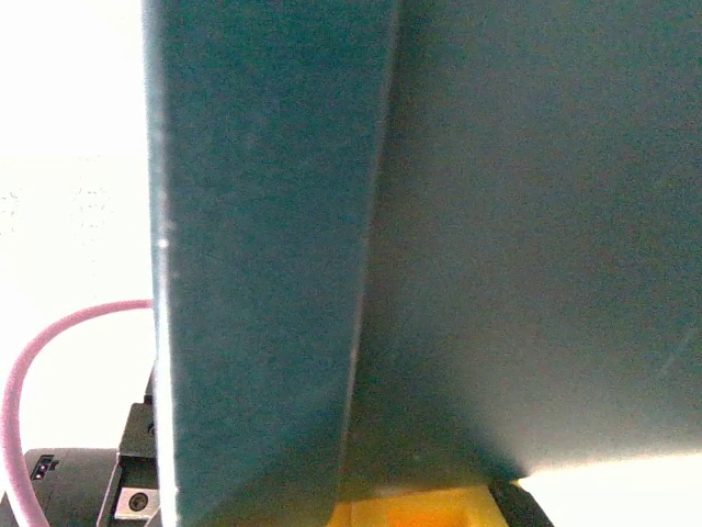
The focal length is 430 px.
How far does the camera sit from pixel [302, 499] (centimetres)?
The range from the camera to pixel [302, 499] is 5.3 cm.
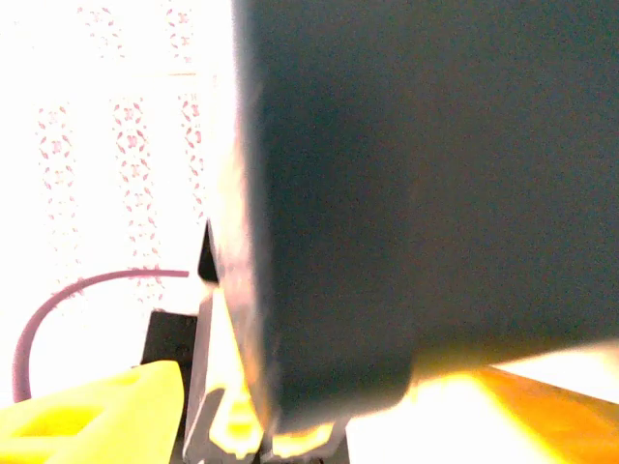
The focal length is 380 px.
How far does the camera sit from pixel [62, 146] (centimetres)?
The range from the camera to pixel [62, 146] is 72.5 cm.
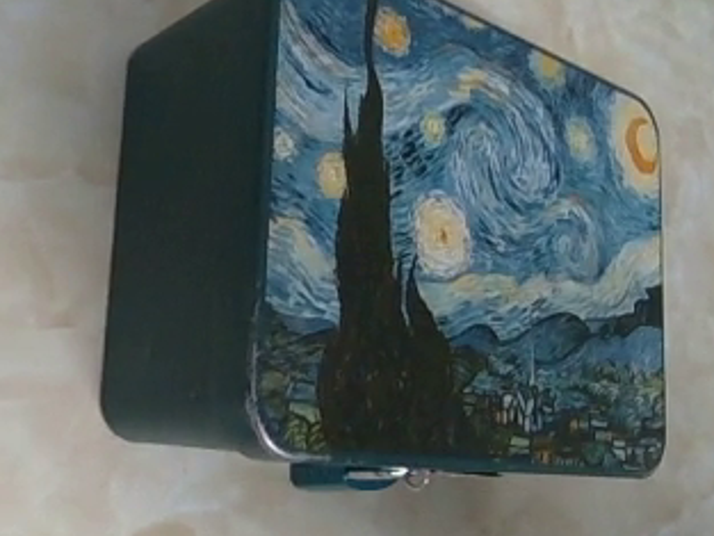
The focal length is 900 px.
How far does the camera sit from pixel [696, 304] (centimetres)?
The range from the camera to pixel [696, 304] is 50.0 cm.
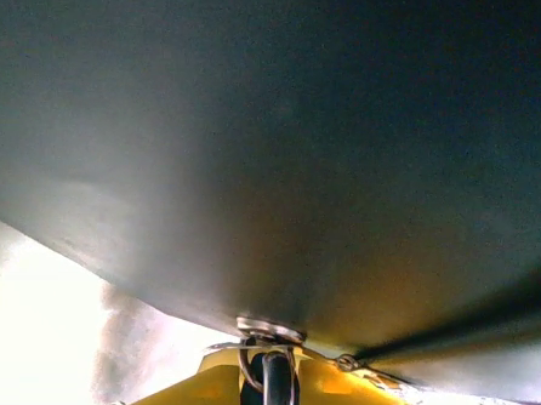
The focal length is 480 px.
How far does the camera sit from pixel [330, 397] (centimetres)?
The range from the camera to pixel [330, 397] is 7.5 cm.
